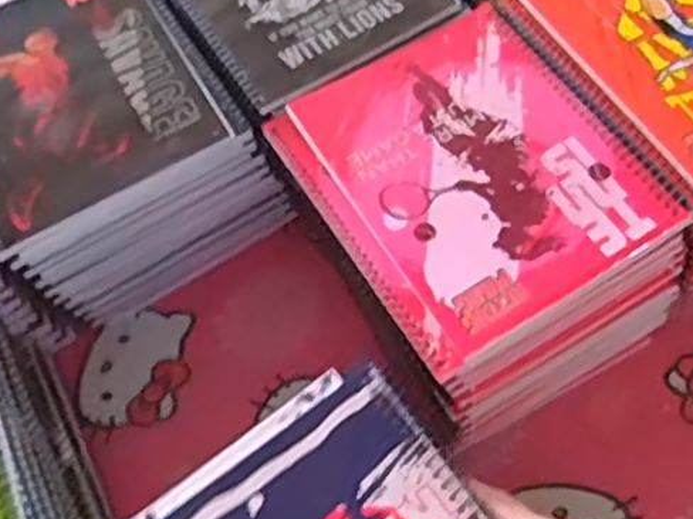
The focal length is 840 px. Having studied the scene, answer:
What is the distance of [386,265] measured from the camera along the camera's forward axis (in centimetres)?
45.4

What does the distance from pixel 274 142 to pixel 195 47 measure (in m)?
0.094

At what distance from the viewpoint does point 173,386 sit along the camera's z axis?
1.855 ft

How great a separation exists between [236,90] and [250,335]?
0.161m

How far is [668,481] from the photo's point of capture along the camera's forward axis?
482 mm

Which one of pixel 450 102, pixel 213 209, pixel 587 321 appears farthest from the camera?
pixel 213 209

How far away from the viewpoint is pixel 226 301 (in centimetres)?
58.6

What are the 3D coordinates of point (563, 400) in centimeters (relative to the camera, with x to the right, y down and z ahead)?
(13.5, 8.8, 51.3)

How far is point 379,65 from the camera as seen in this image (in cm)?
52.2

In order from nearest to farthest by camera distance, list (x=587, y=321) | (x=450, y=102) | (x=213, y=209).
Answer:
(x=587, y=321) → (x=450, y=102) → (x=213, y=209)

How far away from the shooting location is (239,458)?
418mm

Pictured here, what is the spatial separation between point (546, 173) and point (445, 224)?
6.5cm

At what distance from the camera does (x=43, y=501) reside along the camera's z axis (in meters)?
0.457

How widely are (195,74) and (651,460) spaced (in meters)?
0.369

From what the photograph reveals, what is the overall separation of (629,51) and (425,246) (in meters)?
0.183

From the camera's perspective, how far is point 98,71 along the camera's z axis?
1.802 ft

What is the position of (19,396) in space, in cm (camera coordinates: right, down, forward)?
(-18.1, 7.6, 50.3)

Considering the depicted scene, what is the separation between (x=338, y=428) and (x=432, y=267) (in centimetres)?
9.7

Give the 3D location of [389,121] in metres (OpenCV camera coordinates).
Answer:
(0.026, -0.083, 0.498)

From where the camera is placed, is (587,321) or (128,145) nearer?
(587,321)

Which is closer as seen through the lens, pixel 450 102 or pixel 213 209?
pixel 450 102

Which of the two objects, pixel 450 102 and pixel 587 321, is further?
pixel 450 102

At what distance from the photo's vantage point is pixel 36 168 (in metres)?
0.518
